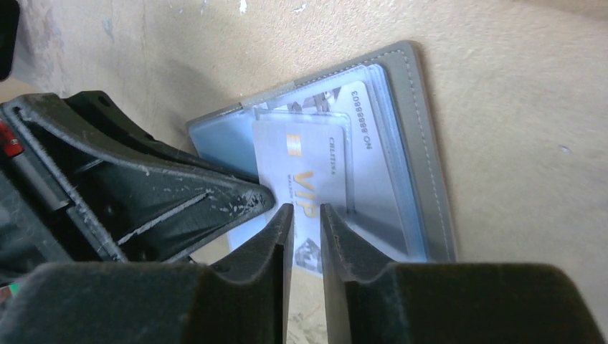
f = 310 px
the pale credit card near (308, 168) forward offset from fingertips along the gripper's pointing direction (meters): 0.019
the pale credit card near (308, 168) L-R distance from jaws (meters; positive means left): -0.001
